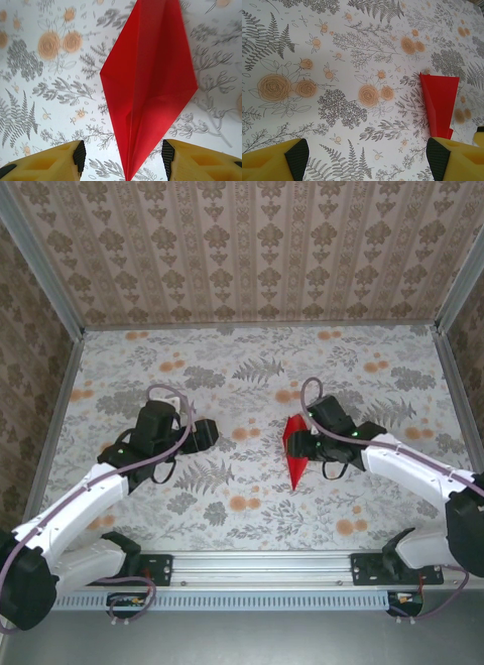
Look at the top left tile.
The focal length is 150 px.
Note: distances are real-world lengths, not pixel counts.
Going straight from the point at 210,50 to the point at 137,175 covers one hundred fifty-seven millimetres.
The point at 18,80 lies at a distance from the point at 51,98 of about seventy-five millimetres.
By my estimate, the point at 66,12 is two hundred two millimetres from the camera.
